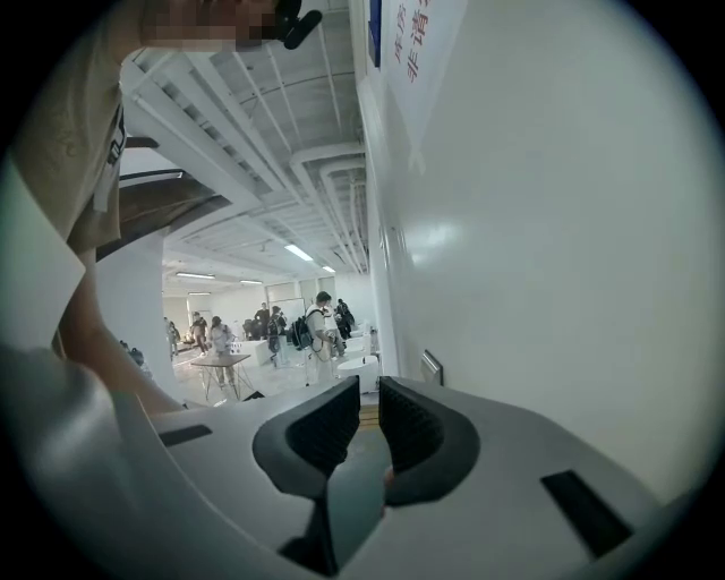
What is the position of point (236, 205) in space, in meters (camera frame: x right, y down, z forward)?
(-1.356, -0.918, 1.425)

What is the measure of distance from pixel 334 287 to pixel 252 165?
13.494ft

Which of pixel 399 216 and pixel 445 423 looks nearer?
pixel 445 423

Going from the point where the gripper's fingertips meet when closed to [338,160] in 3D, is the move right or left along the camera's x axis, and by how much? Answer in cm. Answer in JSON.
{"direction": "left", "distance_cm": 19.6}

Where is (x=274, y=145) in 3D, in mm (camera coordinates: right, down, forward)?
(-751, -1220, 1053)

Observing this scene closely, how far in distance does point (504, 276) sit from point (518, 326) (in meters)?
0.031

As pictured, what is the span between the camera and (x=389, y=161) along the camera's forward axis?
335 millimetres

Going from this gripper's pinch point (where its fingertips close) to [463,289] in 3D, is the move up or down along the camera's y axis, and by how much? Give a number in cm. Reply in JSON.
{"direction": "up", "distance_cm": 5.6}

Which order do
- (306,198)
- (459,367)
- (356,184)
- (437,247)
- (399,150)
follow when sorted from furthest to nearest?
(306,198), (356,184), (399,150), (437,247), (459,367)

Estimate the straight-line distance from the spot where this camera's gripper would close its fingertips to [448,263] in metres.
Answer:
0.135

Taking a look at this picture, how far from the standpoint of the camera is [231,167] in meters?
1.036

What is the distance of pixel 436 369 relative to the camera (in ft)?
0.691

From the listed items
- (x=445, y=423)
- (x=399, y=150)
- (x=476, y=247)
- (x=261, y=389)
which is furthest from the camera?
(x=261, y=389)

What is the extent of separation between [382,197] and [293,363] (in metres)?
4.423

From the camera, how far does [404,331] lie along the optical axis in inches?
14.62

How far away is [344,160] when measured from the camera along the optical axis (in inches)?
41.87

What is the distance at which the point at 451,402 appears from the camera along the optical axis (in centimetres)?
6.6

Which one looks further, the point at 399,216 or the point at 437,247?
the point at 399,216

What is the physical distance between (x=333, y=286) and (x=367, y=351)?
2.270m

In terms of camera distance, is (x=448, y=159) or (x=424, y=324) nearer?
(x=448, y=159)

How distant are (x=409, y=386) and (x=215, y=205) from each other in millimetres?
2322

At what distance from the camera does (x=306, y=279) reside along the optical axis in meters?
4.694

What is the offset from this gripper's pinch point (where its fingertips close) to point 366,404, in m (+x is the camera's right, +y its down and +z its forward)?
(0.016, 1.485, 2.004)

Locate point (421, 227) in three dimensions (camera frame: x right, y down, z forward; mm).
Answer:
(77, -91, 220)

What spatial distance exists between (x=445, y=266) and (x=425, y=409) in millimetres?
143

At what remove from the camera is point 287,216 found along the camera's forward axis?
7.023 feet

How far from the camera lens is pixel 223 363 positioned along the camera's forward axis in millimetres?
2331
